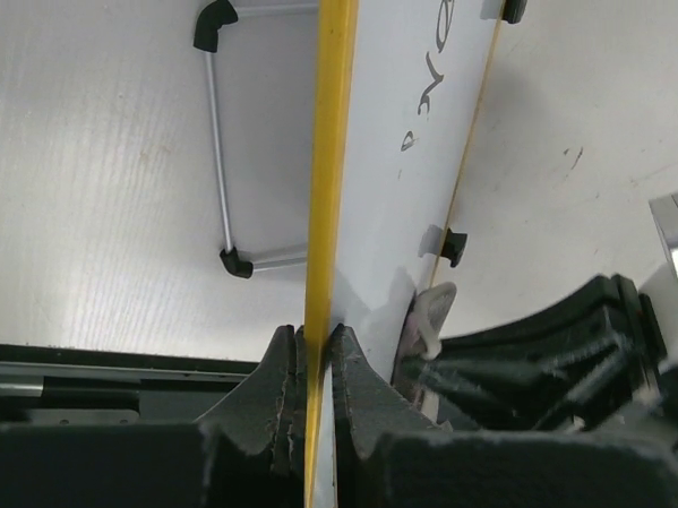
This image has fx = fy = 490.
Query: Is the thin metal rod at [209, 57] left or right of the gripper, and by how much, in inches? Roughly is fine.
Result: Best guess: 2 inches to the left.
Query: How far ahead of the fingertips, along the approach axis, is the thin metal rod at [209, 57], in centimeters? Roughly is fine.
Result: About 15 centimeters along the axis.
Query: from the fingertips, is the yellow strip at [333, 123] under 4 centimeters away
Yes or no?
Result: No
